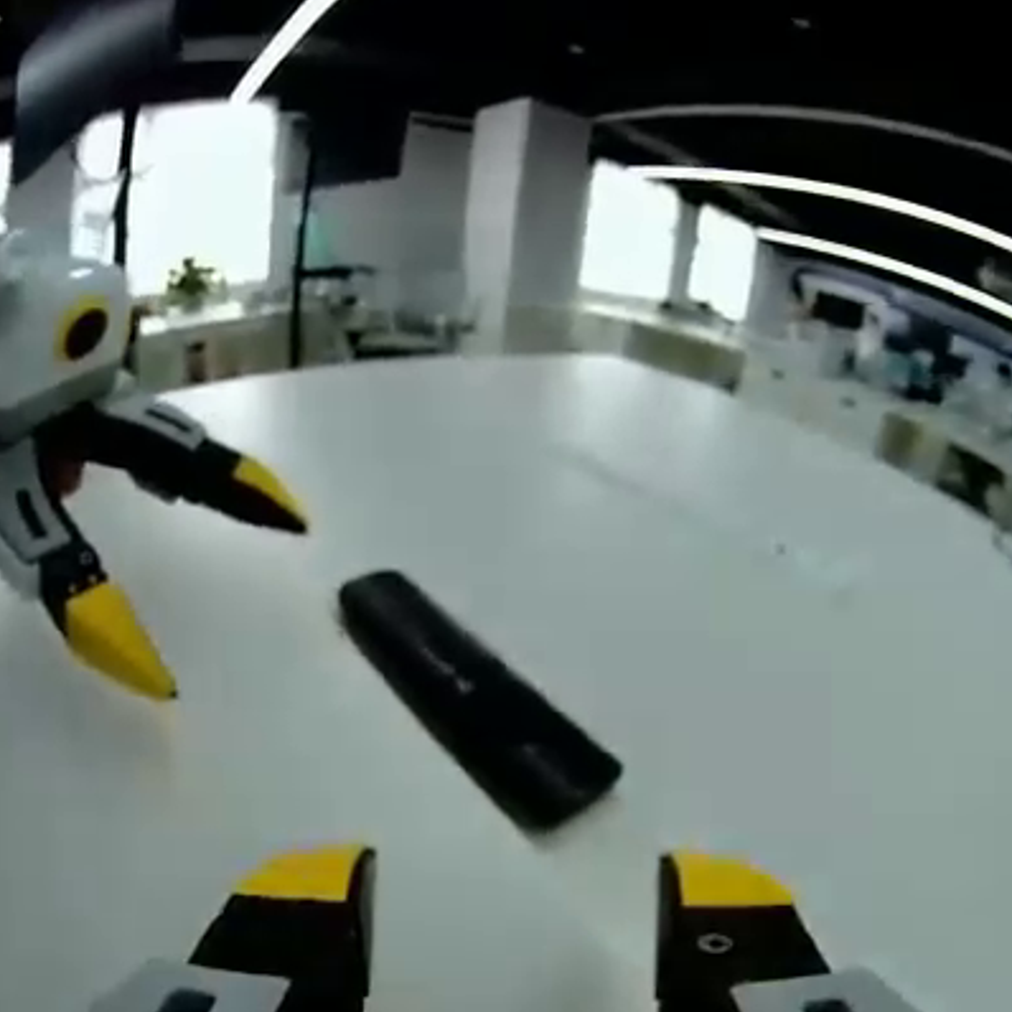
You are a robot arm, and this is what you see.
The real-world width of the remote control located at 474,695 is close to 4.1 cm.
